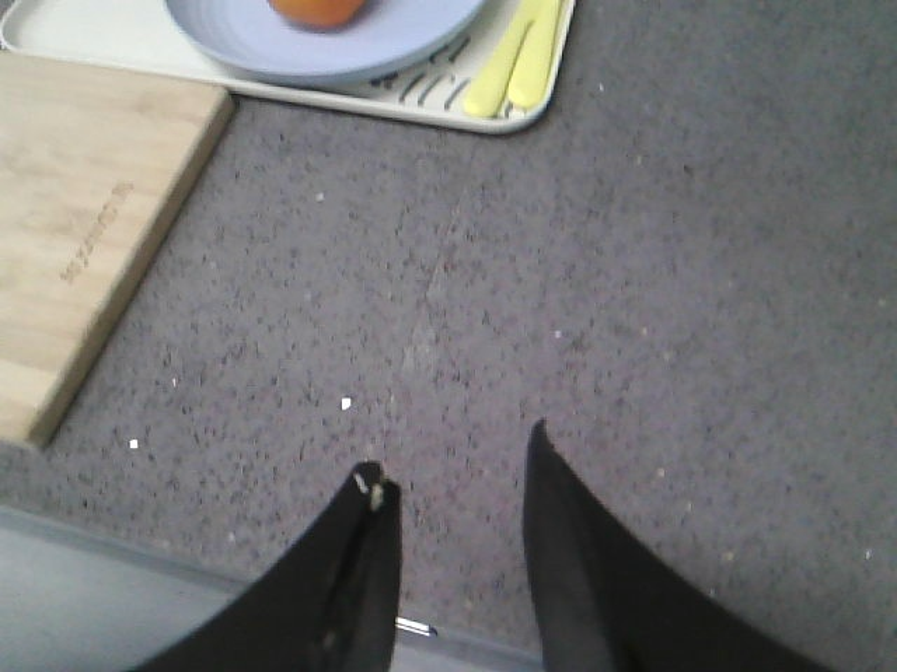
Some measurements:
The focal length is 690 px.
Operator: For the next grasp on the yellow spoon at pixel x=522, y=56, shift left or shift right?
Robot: right
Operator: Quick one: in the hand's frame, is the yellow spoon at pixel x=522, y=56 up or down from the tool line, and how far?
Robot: up by 2.9 inches
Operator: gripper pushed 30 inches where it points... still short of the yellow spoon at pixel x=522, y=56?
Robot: no
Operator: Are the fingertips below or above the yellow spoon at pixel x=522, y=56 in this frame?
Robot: below
